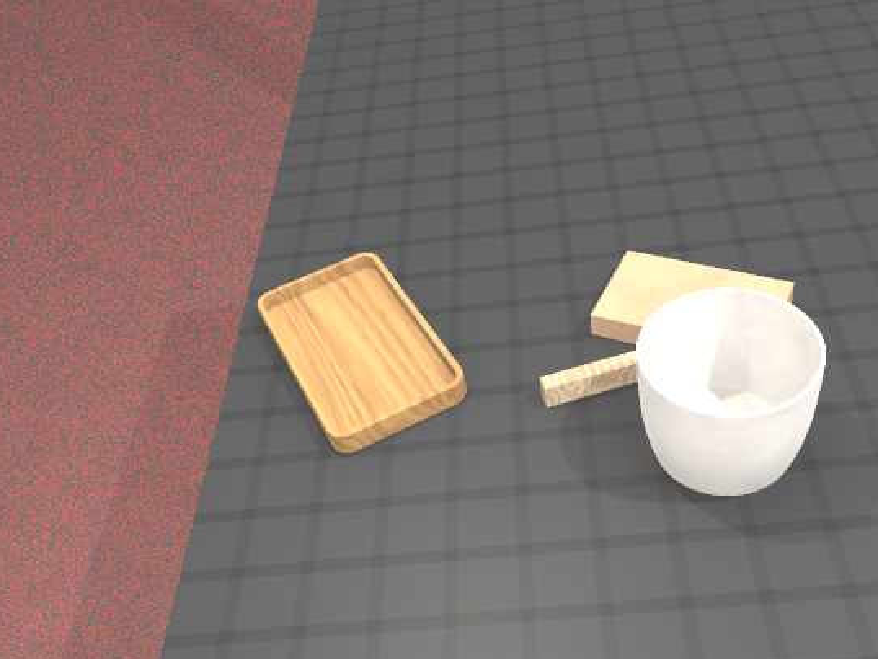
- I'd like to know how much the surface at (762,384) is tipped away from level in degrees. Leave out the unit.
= 77
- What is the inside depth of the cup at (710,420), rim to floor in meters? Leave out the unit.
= 0.072
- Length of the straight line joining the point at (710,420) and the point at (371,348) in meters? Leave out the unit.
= 0.260
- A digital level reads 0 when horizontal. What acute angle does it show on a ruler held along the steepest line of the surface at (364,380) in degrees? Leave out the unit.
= 0
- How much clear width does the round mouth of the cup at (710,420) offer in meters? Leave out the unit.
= 0.093
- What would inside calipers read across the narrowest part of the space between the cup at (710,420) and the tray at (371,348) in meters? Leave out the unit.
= 0.117
